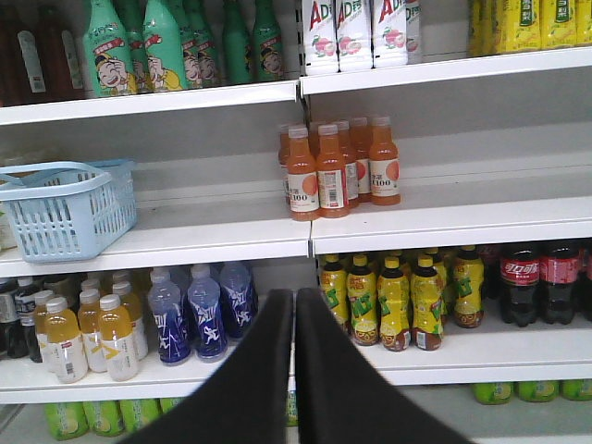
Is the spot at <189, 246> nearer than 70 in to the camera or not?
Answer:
yes
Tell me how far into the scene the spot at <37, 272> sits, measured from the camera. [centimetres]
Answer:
approximately 91.3 cm
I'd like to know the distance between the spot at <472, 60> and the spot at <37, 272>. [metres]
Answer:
approximately 0.894 m
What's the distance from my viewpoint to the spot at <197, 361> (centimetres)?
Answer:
approximately 104.3 cm
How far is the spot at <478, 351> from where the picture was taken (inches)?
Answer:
approximately 38.6 in
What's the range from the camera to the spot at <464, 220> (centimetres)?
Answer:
approximately 89.0 cm
